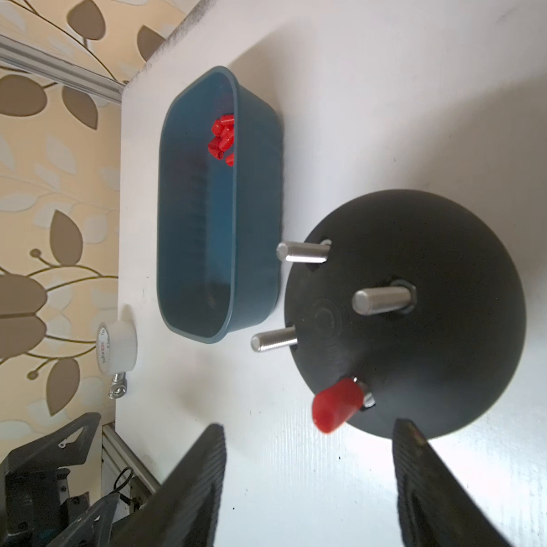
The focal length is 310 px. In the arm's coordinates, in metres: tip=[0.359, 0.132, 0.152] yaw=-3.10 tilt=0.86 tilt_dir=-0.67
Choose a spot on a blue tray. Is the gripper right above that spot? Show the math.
Blue tray: pixel (219, 203)
Going straight down, the gripper lands at: (326, 431)
Offset right in the image ~ -0.276 m
Offset up in the image ~ 0.144 m
Image right, in the arm's axes = (cos(yaw), sin(yaw)) = (cos(-3.10), sin(-3.10)) = (-0.999, -0.042)
Image up, in the arm's axes = (-sin(yaw), cos(yaw)) = (0.042, -0.999)
Move = offset right * image right + offset up * image up = -0.276 * (-0.999, -0.042) + 0.144 * (0.042, -0.999) = (0.282, -0.132) m
Goal = tip + move = (0.359, 0.132) + (0.282, -0.132) = (0.641, 0.000) m
Distance to move = sqrt(0.282**2 + (-0.132)**2) = 0.311 m
Lined up (within 0.02 m)? 0.311 >= 0.02, so no
